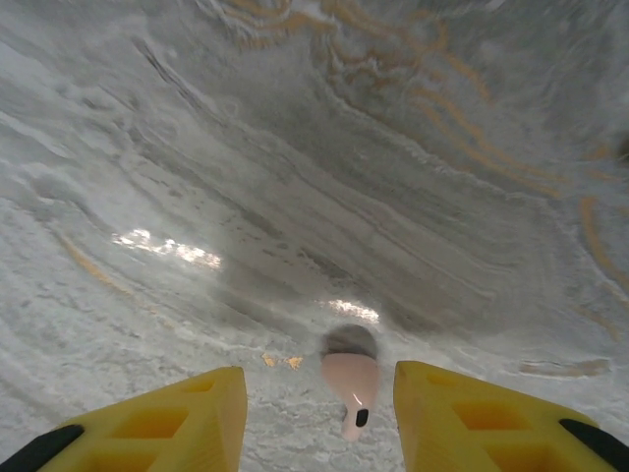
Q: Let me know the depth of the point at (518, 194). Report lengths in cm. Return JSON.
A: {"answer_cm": 9.2}
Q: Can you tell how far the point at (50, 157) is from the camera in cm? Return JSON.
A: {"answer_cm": 9.5}
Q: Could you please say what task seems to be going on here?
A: Possibly picking up a small object
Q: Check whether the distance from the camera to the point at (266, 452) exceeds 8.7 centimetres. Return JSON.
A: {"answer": true}
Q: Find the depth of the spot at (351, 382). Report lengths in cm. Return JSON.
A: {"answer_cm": 10.2}
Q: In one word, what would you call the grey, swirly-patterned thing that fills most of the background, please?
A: Surface
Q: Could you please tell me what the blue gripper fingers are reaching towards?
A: The gripper fingers are actually yellow, and they are on either side of a small pinkish object.
